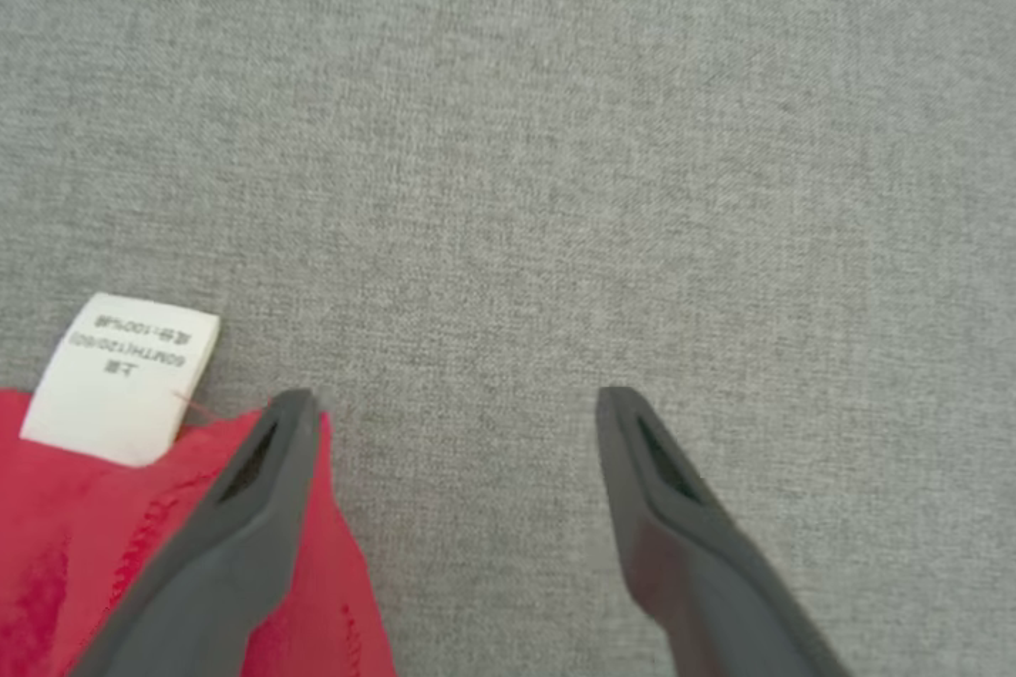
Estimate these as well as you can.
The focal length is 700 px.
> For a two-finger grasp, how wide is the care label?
2.6 centimeters
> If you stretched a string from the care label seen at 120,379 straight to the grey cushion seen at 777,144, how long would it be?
15.4 centimeters
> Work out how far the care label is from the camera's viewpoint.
12.8 centimeters
